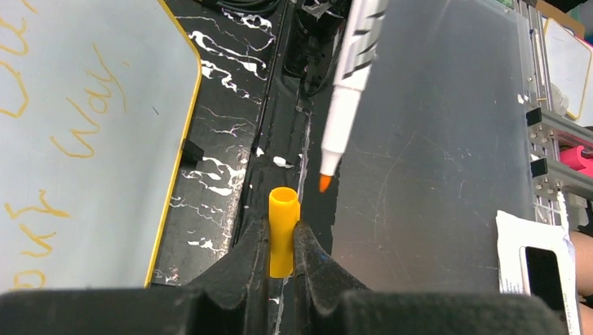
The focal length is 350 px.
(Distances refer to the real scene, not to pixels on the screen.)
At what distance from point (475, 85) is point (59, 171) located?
67.2 centimetres

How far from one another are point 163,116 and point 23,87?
0.14 metres

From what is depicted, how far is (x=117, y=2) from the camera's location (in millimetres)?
286

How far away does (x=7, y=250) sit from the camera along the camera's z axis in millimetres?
201

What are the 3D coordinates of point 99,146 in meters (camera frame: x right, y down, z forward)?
(-0.154, -0.016, 0.269)

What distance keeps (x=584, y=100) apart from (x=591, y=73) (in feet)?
0.45

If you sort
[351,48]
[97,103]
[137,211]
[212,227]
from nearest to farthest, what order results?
1. [351,48]
2. [97,103]
3. [137,211]
4. [212,227]

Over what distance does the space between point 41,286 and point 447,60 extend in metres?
0.67

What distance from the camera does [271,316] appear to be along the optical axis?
386mm

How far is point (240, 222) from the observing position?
0.41 m

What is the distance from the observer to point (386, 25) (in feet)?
2.01

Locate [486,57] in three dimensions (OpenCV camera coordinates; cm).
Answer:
(37.2, -21.5, 70.3)

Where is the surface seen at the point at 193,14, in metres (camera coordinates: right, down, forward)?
(-0.136, -0.203, 0.468)

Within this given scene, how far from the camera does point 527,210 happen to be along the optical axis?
61.4 cm

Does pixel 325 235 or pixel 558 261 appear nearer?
pixel 325 235

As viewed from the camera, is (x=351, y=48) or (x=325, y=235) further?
(x=325, y=235)

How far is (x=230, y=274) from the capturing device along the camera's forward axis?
0.08 meters

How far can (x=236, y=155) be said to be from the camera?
429mm

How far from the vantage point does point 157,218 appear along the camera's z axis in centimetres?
34.2

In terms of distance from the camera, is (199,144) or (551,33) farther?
(551,33)

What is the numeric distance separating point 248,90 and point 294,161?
0.364ft

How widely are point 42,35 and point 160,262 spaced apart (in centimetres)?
22.9

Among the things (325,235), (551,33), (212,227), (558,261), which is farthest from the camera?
(551,33)
